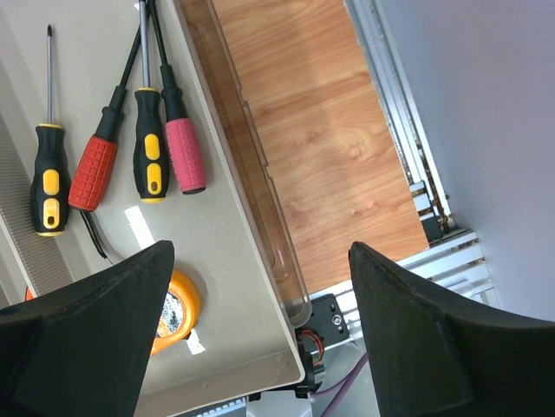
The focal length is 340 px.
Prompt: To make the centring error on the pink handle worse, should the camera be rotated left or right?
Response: Right.

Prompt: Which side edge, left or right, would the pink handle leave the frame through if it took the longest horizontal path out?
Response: Right.

